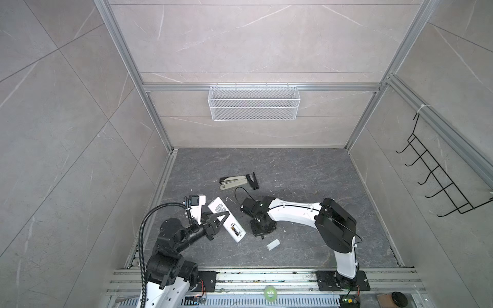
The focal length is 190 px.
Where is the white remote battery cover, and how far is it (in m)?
(274, 244), 0.847 m
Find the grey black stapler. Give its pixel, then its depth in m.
(227, 182), 1.036 m
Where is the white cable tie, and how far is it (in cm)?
(422, 105), 70.9 cm
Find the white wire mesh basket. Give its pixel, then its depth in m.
(224, 105), 0.898 m
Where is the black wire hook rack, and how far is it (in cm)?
(461, 204), 60.0 cm
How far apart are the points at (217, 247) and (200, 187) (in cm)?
33.8
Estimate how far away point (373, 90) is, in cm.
95.0
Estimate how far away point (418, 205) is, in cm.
77.1
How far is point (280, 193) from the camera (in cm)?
101.5
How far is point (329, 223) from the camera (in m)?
0.488
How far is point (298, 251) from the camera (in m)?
0.830
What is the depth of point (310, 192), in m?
1.018
